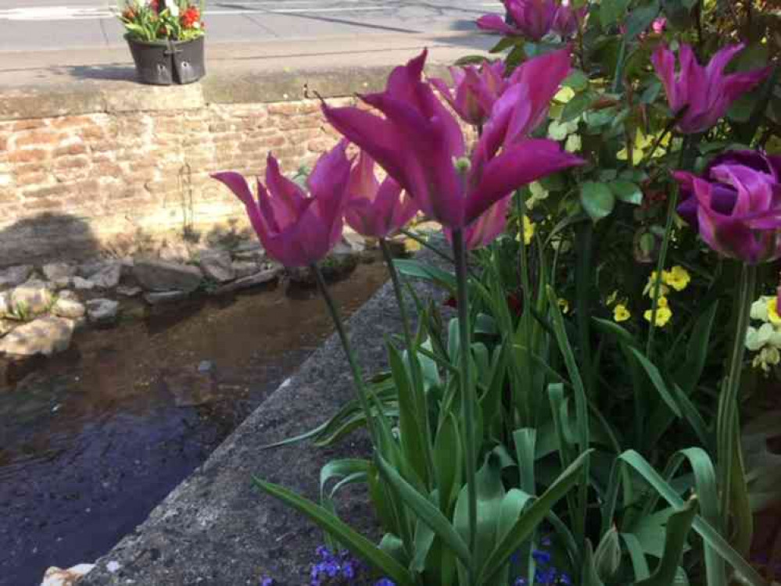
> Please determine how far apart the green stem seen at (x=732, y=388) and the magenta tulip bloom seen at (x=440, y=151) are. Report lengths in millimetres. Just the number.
227
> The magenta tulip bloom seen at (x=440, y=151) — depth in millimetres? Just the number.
635
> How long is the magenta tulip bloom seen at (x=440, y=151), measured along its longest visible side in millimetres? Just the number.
137
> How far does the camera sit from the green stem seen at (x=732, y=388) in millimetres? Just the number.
709
